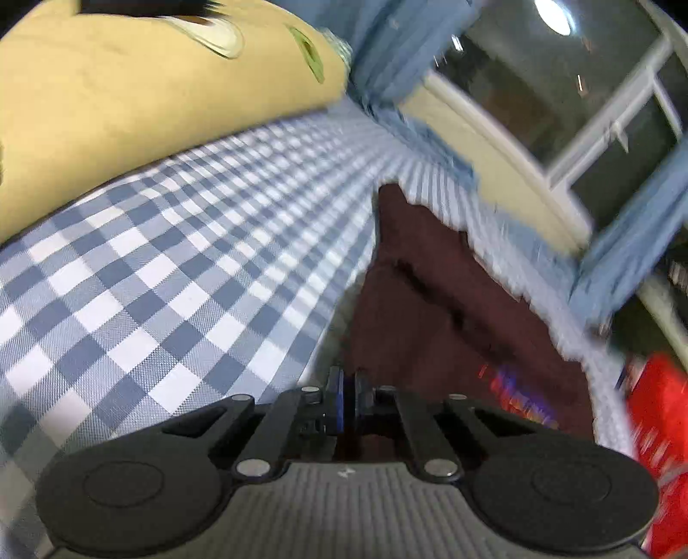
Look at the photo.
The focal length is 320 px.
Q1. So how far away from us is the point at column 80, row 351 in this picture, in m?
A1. Somewhere near 0.098 metres.

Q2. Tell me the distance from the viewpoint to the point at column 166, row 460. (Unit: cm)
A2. It's roughly 5.6 centimetres from the lens.

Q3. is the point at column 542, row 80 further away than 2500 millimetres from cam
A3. nope

